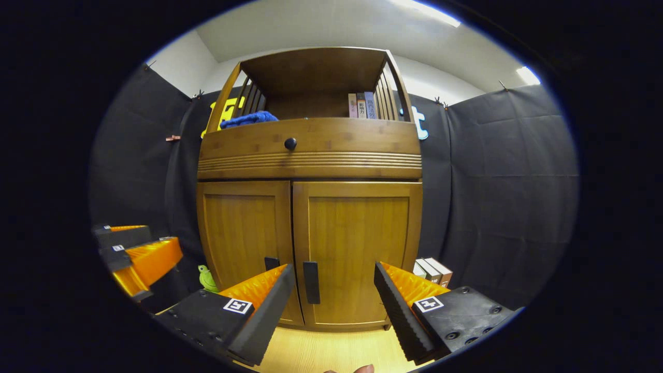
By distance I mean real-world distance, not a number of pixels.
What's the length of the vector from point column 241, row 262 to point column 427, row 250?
It comes to 106.9 cm.
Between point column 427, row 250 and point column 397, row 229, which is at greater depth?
That would be point column 427, row 250.
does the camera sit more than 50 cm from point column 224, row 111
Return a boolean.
True
